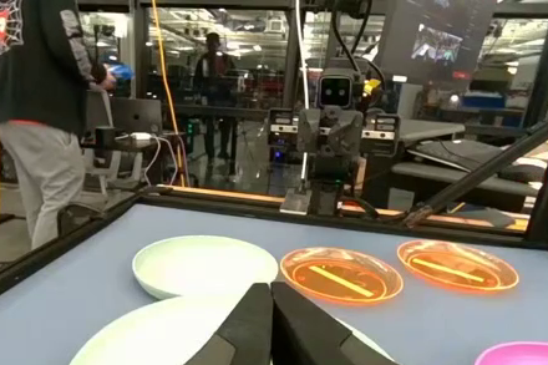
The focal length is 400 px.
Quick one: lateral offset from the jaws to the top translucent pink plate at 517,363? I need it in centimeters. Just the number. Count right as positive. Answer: +24.4
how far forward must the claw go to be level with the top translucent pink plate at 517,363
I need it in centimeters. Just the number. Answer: 19.6
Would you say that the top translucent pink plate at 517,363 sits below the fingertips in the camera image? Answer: yes
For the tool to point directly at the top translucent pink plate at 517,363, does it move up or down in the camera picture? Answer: down
